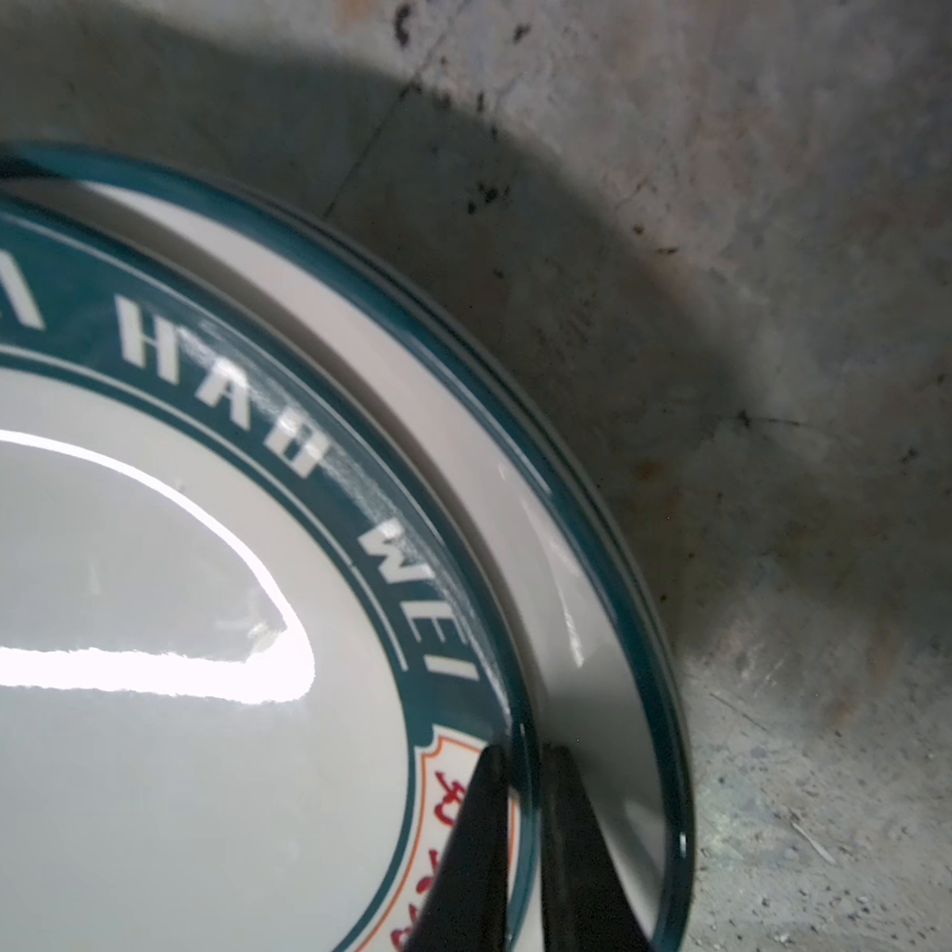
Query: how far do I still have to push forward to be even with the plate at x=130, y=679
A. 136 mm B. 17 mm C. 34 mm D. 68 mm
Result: B. 17 mm
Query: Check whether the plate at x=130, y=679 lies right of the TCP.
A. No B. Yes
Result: A. No
